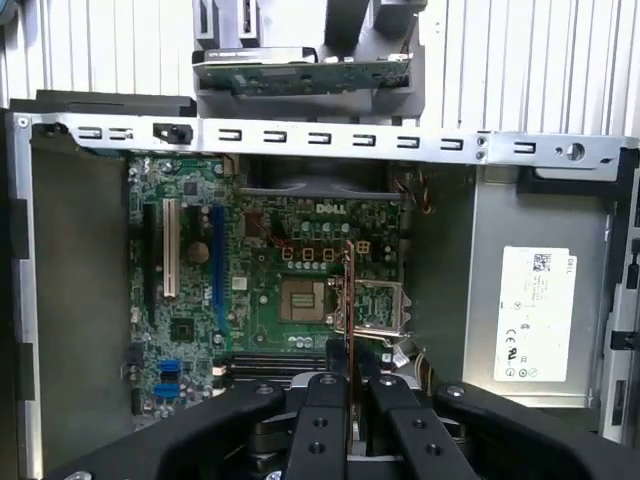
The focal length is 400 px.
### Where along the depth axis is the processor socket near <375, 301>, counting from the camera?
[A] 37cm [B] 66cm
[A] 37cm

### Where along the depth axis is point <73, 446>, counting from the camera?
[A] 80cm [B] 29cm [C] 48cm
[B] 29cm

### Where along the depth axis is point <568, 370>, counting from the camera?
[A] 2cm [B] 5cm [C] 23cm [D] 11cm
[C] 23cm

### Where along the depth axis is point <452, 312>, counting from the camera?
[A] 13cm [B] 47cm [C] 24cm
[C] 24cm

